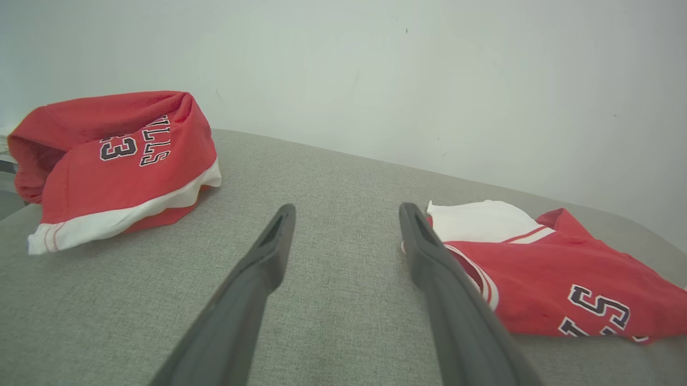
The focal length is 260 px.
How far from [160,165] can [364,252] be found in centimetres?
20.8

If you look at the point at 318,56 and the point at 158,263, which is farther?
the point at 318,56

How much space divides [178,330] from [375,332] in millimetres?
147

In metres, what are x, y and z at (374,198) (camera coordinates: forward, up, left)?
(0.357, 0.009, -0.043)

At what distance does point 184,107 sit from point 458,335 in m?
0.275

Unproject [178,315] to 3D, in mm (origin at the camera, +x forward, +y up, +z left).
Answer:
(191, -83, 123)

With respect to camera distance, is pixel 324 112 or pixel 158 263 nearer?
pixel 158 263

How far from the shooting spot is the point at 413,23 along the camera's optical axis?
552 mm

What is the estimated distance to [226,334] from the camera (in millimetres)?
61

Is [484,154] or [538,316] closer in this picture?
[538,316]

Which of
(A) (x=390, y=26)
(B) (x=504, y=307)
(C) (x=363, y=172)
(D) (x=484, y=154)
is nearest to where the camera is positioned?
(B) (x=504, y=307)

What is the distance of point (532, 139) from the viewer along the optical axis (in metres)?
0.657

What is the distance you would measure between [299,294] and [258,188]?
160mm

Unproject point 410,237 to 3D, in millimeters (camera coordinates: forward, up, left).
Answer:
(92, -11, -24)

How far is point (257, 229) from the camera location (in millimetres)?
270

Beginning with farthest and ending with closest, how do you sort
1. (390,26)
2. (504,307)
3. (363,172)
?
(390,26) > (363,172) > (504,307)

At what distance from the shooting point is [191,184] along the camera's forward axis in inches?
9.71

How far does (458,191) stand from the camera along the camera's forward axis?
1.472 ft

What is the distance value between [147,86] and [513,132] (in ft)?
3.031

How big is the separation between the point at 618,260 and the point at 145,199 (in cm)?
46.3

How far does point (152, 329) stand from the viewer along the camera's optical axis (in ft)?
0.592

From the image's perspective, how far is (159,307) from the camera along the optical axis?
19.2 cm

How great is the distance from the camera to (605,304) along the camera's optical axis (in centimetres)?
22.5
